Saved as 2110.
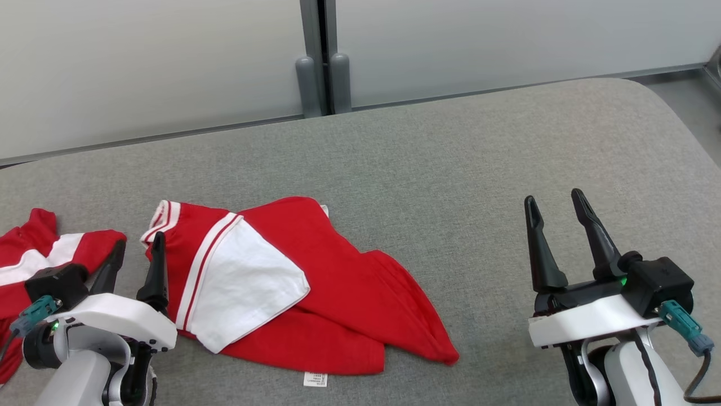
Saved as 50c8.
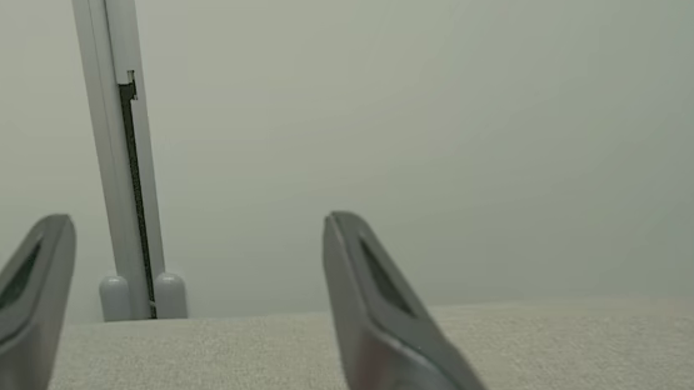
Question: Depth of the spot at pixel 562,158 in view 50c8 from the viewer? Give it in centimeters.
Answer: 79.7

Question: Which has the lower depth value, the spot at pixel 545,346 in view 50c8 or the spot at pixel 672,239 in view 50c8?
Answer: spot at pixel 545,346 in view 50c8

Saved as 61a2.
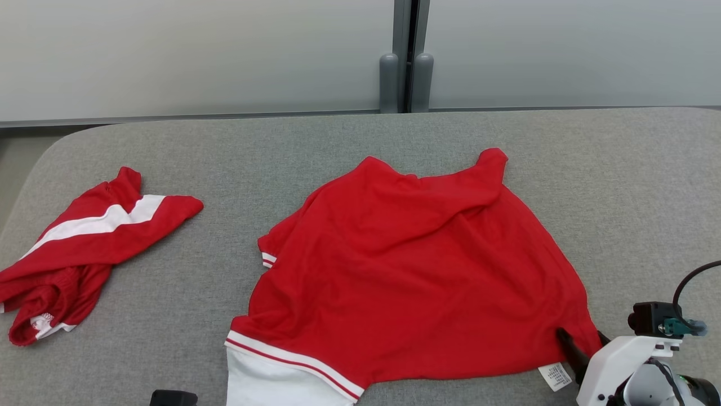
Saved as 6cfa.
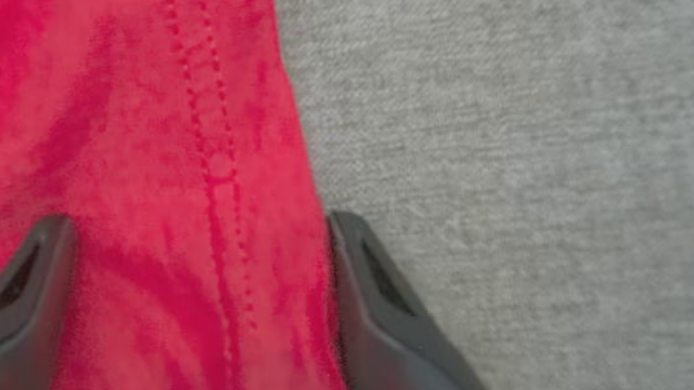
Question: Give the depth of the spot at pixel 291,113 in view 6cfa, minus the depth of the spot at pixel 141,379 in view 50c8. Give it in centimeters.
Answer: -26.7

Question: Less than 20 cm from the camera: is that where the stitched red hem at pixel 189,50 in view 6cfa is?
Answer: Yes

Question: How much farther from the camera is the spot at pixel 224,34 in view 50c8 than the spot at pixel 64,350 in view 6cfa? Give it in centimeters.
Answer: 58.1

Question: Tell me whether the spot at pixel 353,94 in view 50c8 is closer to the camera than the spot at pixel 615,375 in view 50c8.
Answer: No

